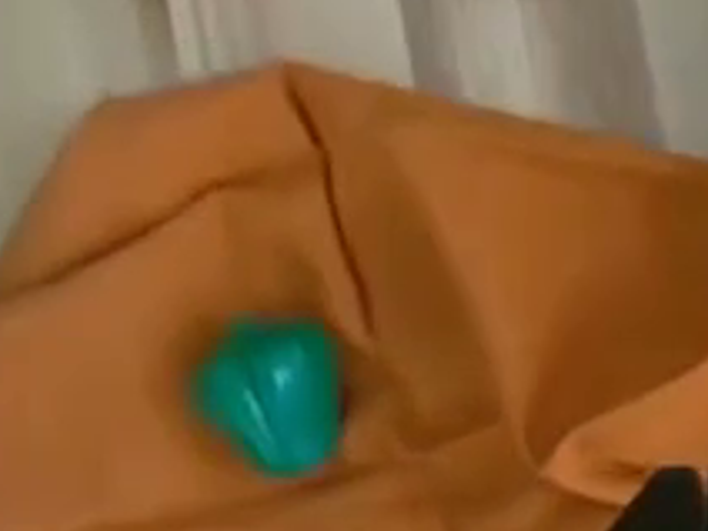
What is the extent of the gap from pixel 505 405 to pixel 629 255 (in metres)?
0.069

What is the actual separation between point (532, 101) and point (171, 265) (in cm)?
14.2

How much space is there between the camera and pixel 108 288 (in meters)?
0.407

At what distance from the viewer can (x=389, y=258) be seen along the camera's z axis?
1.278ft

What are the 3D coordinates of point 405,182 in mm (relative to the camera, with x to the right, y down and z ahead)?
(19, -28, 373)

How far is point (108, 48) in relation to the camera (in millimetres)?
451

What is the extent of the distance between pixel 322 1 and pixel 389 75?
0.126ft

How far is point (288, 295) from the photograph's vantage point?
0.406m

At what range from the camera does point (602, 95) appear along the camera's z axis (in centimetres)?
39.6

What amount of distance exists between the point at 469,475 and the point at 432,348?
0.047 metres

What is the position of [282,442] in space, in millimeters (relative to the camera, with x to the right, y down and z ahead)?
(-23, 61, 385)

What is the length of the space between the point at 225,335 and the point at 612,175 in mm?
145

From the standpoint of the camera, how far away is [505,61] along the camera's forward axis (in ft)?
1.337

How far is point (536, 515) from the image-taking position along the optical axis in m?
0.378

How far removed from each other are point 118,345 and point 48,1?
5.60 inches

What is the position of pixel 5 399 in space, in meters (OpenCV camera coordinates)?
(-0.117, 0.047, 0.414)

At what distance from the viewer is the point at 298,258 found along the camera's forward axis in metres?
0.405

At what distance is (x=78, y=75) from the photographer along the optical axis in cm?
45.3
